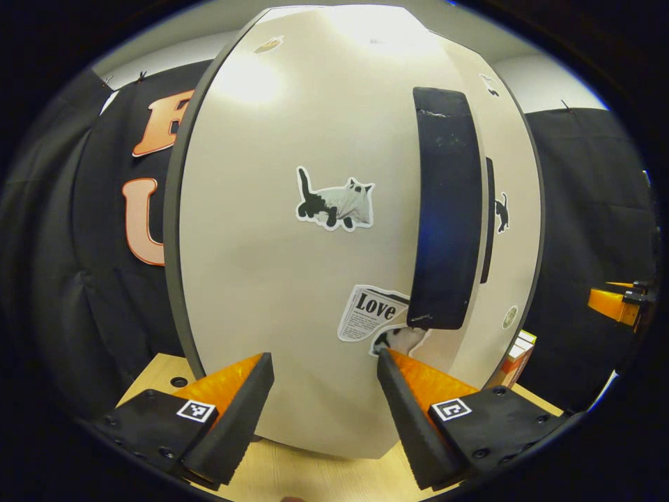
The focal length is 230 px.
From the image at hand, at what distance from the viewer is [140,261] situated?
1.708 ft

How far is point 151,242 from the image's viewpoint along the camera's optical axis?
528 mm

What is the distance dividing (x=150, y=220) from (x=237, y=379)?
2.275 feet

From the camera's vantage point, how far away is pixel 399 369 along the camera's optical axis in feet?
0.367

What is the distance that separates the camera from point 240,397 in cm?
7.8

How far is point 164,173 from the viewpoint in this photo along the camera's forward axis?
19.82 inches

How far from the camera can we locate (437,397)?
2.95 inches

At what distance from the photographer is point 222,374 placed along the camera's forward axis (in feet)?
0.317

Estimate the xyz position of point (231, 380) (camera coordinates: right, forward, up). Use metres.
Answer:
(-0.056, 0.093, -0.081)

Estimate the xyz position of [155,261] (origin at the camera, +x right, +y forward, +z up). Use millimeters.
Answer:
(-567, 541, -36)

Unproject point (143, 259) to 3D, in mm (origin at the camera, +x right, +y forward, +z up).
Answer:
(-618, 524, -28)

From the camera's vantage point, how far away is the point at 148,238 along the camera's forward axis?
1.709ft

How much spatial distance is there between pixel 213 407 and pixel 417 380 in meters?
0.103

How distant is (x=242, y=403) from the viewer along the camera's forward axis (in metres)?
0.074
